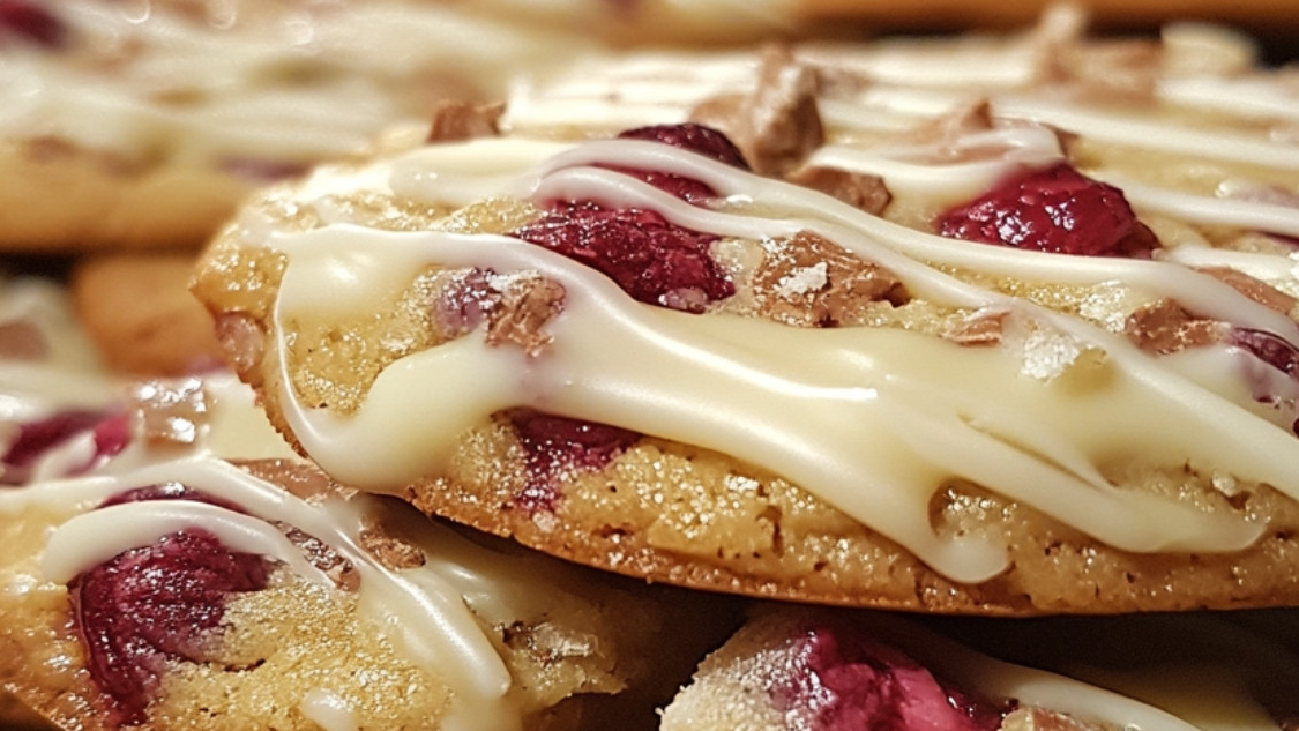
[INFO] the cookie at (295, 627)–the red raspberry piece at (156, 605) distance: 0.9 cm.
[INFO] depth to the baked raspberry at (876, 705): 12.1 cm.
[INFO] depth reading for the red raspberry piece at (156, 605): 13.2 cm.
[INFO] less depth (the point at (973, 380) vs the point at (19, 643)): The point at (973, 380).
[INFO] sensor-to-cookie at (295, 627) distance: 13.1 cm.
